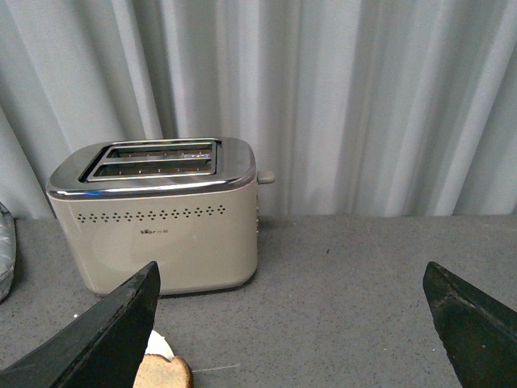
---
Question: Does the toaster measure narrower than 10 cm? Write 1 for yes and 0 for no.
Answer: 0

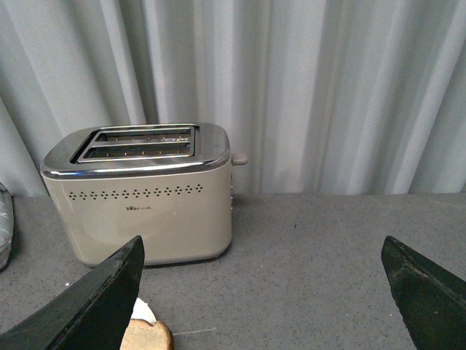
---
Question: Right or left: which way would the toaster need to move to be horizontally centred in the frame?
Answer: Right

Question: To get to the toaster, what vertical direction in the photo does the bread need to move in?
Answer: Up

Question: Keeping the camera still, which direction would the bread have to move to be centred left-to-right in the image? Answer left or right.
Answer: Right

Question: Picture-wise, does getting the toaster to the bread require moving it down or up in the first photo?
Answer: Down

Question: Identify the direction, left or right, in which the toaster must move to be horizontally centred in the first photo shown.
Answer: Right

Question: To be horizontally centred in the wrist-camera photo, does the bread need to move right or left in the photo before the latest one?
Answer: Right

